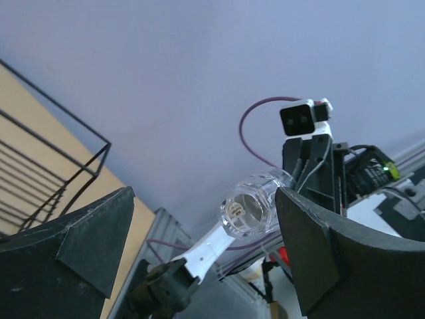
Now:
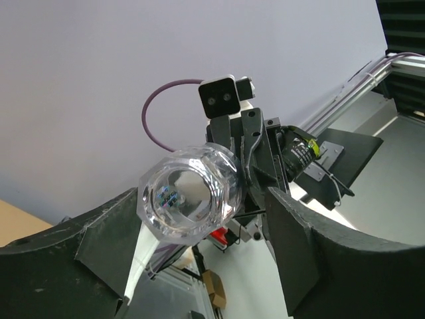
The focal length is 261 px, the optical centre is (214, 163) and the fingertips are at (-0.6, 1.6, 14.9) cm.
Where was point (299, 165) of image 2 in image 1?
[371, 185]
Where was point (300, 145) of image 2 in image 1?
[376, 166]
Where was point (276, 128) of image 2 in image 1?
[343, 151]
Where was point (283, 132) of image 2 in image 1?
[362, 151]
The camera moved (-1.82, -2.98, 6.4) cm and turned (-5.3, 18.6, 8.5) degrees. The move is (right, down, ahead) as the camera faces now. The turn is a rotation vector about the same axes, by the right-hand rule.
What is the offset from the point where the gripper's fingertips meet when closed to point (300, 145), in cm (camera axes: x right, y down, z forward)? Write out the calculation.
Match in image 1: (376, 166)
Lens distortion: small
Without the rotation = (376, 166) rotated by (5.3, -18.6, -8.5) degrees = (273, 128)
Disparity in x = 273 - 300 = -27 px
Pixels from centre = 273 - 214 = 59 px
Depth = (focal length * move right - pixels from centre * move ahead) / disparity = (261 * (-1.82) - 59 * 6.4) / (-27) = (-475.02 - 377.6) / (-27) = -852.62 / (-27) = 31.6 cm
Right of the camera = (x - centre x) * depth / focal length = (300 - 214) * 31.6 / 261 = 10.4 cm
Down from the camera = (y - centre y) * depth / focal length = (145 - 163) * 31.6 / 261 = -2.2 cm
Offset = (right, down, depth) - fingertips = (10.4, -2.2, 31.6) - (-0.6, 1.6, 14.9) = (11.0, -3.8, 16.7) cm
If I closed now, would that point be between the fingertips? no
